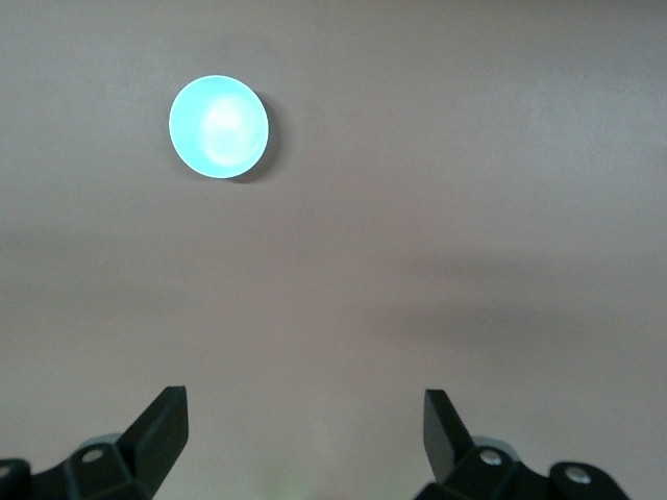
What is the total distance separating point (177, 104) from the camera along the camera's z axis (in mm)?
488

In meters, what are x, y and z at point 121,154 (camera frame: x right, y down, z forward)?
(-0.285, -0.129, 0.531)

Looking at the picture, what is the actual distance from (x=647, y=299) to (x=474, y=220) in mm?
282

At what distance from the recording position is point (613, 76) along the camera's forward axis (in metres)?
0.513

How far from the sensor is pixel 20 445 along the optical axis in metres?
0.619

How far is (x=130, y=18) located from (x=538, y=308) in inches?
26.21

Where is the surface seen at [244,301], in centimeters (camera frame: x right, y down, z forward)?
(-13.0, 7.1, 57.4)

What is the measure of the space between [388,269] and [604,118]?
1.137 feet

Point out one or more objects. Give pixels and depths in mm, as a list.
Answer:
- blue bowl (218,127): 522 mm

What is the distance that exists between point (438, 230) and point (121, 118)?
1.461 feet

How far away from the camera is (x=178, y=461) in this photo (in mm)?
626

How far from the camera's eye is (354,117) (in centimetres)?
52.3

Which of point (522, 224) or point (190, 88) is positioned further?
point (522, 224)

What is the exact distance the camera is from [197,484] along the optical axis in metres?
0.635

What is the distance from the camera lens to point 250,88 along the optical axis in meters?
0.515

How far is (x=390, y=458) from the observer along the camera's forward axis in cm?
62.5

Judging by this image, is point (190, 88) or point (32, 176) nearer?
point (190, 88)
